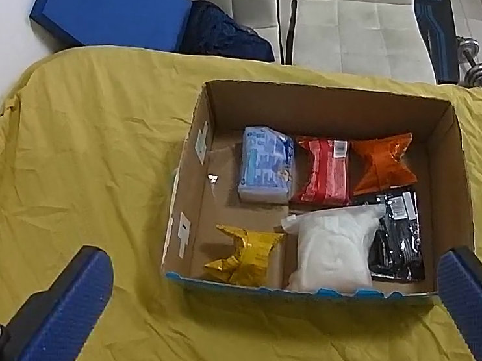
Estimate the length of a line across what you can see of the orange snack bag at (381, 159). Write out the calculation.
True size ≈ 6.8 cm
Endpoints: (378, 139), (386, 189)
Size in the image = sqrt((386 - 378)^2 + (189 - 139)^2) = 51 px
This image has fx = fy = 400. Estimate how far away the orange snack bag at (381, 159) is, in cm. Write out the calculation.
Distance from the camera = focal length * true size / size in the image = 400 * 6.8 / 51 = 53.3 cm
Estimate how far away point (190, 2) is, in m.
1.033
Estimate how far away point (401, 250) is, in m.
0.465
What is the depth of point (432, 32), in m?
1.555
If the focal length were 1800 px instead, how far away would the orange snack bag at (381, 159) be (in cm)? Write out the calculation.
Distance from the camera = focal length * true size / size in the image = 1800 * 6.8 / 51 = 240.0 cm
